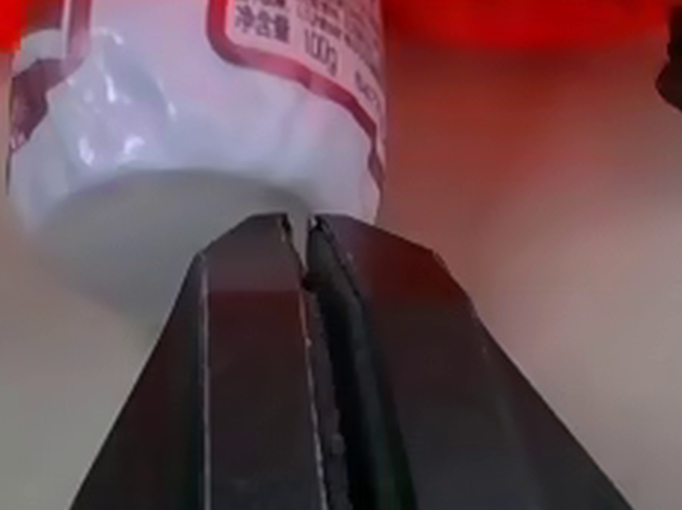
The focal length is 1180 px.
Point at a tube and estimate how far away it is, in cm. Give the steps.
Pixel: (203, 4)
Edges: (28, 23), (381, 23)
Apparent size = 381 - 28 = 353 px
Real size: about 3.4 cm
Depth = focal length * real size / apparent size = 1180 * 3.4 / 353 = 11.4 cm
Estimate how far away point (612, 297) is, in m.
0.111
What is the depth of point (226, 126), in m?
0.103
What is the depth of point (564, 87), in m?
0.124
